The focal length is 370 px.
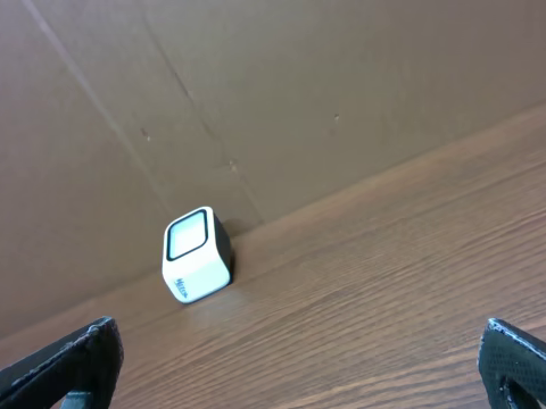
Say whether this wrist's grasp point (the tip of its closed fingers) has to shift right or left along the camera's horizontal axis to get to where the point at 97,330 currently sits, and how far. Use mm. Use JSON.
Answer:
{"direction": "left", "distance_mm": 47}

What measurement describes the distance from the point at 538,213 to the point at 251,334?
33.5 centimetres

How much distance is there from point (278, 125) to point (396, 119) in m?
0.19

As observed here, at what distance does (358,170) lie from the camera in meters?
0.63

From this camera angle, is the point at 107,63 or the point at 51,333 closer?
the point at 107,63

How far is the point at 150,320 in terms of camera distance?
0.58 meters

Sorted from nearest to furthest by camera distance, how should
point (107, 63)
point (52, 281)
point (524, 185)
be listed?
point (524, 185) < point (107, 63) < point (52, 281)

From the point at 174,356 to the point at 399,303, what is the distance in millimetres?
285

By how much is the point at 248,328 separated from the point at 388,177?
0.33m

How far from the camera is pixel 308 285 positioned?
0.45 m

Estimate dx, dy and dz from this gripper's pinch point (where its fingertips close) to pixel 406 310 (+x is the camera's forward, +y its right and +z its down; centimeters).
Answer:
(24.5, 12.0, 6.6)

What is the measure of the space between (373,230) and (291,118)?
235 mm

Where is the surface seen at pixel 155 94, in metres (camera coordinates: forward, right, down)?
(0.608, -0.189, -0.177)

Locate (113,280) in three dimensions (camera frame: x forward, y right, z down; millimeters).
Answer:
(782, -327, 156)

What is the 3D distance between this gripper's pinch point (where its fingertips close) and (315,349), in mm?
284

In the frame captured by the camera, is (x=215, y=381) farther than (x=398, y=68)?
No

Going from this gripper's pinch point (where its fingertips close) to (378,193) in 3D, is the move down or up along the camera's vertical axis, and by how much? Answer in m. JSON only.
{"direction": "up", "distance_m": 0.051}

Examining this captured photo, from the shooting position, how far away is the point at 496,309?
0.953 ft

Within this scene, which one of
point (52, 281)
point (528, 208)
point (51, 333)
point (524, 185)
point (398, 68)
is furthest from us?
point (52, 281)

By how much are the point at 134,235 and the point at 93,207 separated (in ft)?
0.29

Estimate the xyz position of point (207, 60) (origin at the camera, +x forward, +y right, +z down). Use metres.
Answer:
(0.577, -0.100, -0.223)

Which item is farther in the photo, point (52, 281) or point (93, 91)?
point (52, 281)

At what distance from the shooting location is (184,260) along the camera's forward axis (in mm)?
546

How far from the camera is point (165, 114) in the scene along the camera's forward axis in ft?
2.04

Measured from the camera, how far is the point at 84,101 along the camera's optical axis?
626mm

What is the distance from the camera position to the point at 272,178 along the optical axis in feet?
2.14

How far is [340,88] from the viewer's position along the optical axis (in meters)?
0.57
